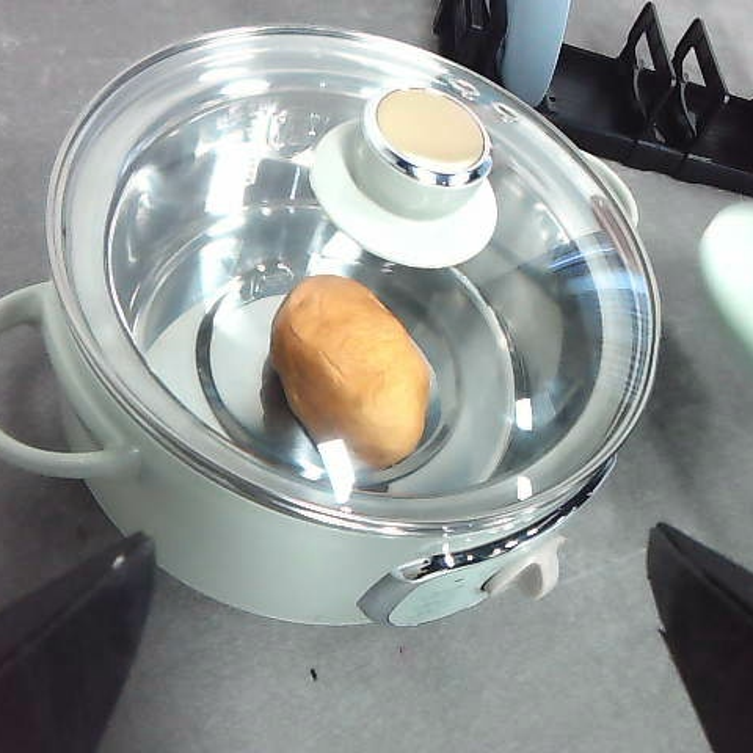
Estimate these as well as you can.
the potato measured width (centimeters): 9
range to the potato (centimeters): 30
